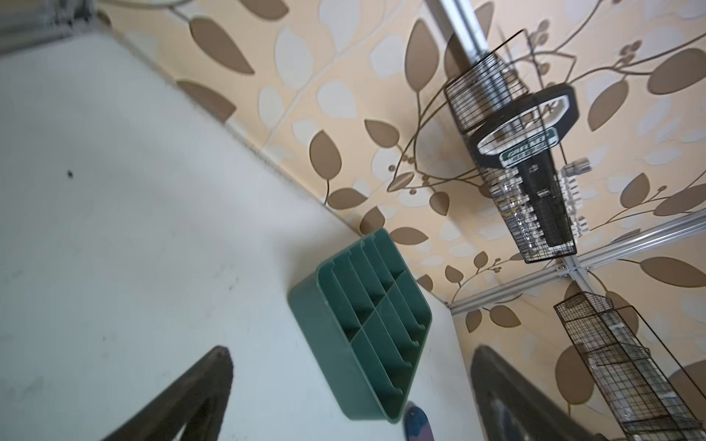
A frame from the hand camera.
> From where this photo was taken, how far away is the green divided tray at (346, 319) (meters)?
approx. 0.402m
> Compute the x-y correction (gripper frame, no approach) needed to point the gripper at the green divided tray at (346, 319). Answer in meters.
0.006m to the left, 0.227m down
